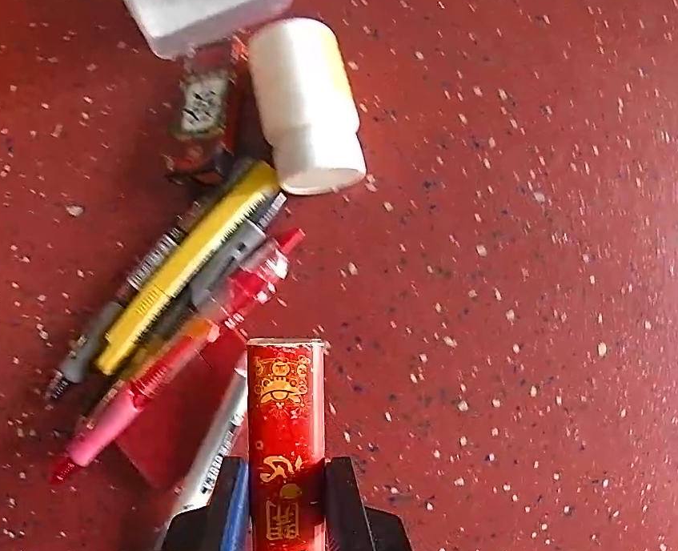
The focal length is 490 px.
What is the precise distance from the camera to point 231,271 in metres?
0.19

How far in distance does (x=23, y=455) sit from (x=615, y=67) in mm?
379

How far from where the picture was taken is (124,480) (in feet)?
0.66

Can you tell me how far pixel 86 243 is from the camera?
21.0cm

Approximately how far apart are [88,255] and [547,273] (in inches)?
8.48

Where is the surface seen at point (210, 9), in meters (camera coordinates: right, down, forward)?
(-0.052, -0.119, 0.190)

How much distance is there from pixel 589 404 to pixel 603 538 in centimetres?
7.7

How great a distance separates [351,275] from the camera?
0.22m

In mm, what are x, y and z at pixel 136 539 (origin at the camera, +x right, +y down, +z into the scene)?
(-97, 126, 198)

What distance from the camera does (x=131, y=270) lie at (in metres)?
0.21

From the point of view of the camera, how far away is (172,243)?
0.20 meters

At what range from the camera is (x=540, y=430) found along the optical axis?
0.21 m

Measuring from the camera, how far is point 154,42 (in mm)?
194

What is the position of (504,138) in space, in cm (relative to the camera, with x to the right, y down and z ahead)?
(8.1, -6.8, 22.5)

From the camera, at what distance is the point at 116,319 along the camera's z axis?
0.632 feet

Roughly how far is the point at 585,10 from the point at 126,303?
0.965ft

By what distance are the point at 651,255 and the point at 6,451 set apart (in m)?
0.35

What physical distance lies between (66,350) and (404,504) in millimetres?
175
